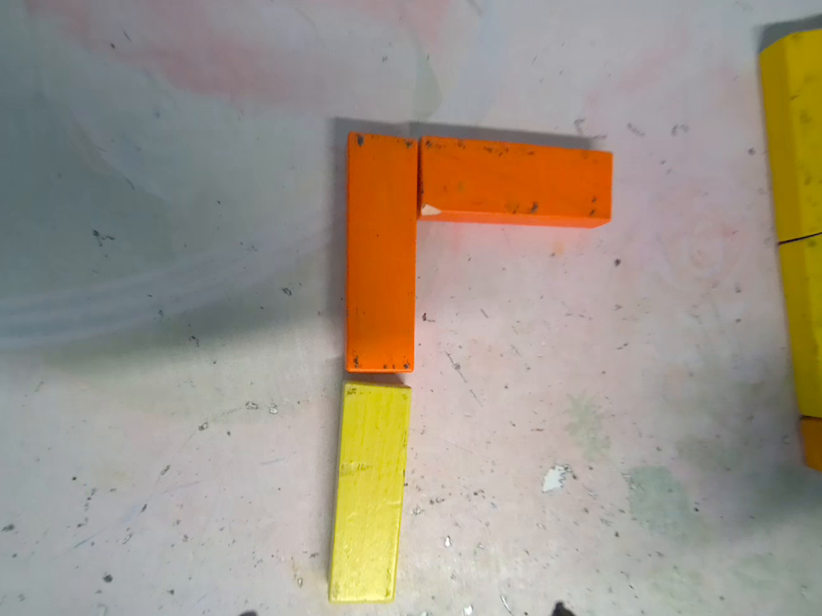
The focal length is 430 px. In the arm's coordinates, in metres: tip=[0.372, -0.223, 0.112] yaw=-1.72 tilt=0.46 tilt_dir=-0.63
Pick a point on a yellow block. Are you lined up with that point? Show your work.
Yellow block: at (370, 493)
Going straight down, the gripper lands at: (359, 487)
Offset right in the image ≈ 0.006 m
Offset up in the image ≈ -0.003 m
Image right, in the arm's axes = (cos(yaw), sin(yaw)) = (cos(-1.72), sin(-1.72)) = (-0.149, -0.989)
Image up, in the arm's axes = (-sin(yaw), cos(yaw)) = (0.989, -0.149)
Move = offset right * image right + offset up * image up = 0.006 * (-0.149, -0.989) + (-0.003) * (0.989, -0.149) = (-0.004, -0.005) m
Target = tip + move = (0.372, -0.223) + (-0.004, -0.005) = (0.368, -0.228) m
Length of the move = sqrt((-0.004)^2 + (-0.005)^2) = 0.006 m
Lined up (within 0.02 m)? 0.006 < 0.02, so yes
